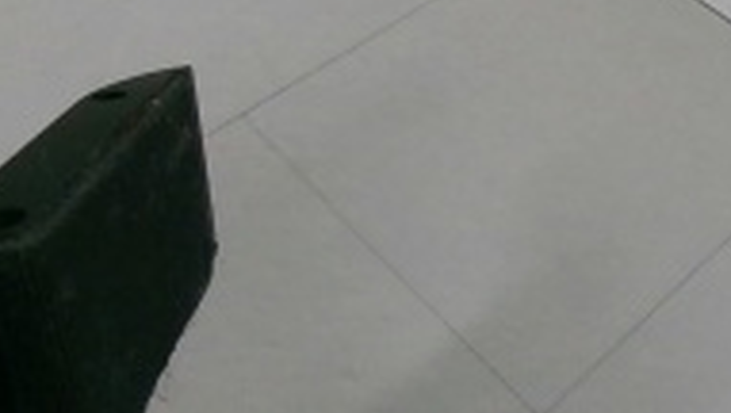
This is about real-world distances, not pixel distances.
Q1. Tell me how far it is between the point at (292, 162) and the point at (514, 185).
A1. 47 millimetres

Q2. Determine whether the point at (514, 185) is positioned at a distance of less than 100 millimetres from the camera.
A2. No

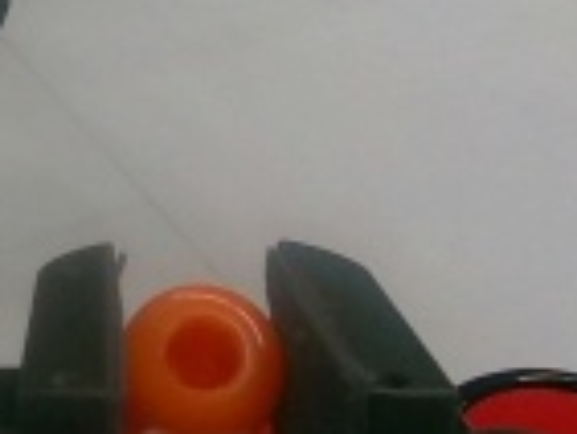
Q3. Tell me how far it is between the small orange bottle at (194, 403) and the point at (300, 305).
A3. 15 millimetres

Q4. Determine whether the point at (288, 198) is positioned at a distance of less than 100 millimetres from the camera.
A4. No

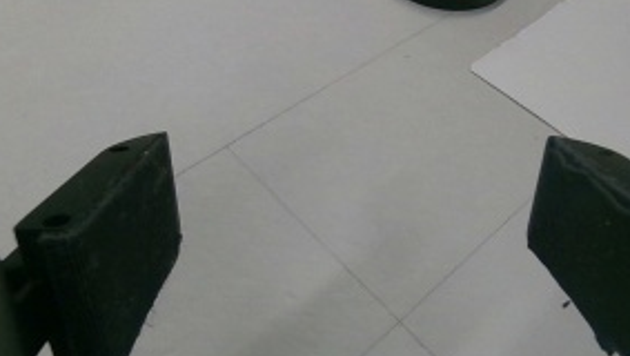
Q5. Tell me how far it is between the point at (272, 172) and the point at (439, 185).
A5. 62 millimetres

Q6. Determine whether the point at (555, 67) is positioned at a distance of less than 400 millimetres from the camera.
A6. Yes

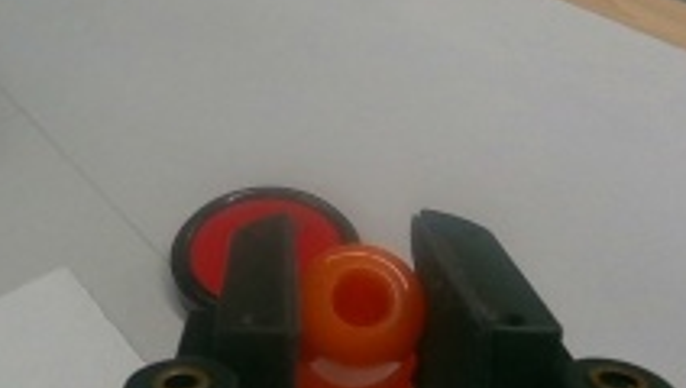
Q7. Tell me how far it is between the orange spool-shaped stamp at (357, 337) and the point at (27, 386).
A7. 171 millimetres

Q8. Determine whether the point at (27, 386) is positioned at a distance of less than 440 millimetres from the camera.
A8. Yes

